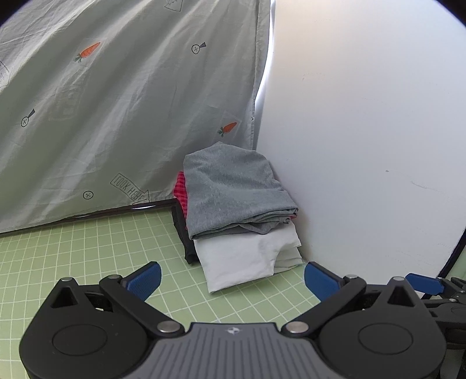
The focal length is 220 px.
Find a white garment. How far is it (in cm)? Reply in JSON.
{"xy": [242, 256], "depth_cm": 42.4}
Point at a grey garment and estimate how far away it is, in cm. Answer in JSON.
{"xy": [233, 189], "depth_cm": 48.2}
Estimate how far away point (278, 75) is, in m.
0.508
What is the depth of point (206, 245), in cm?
43.8
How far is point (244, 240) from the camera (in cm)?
44.1
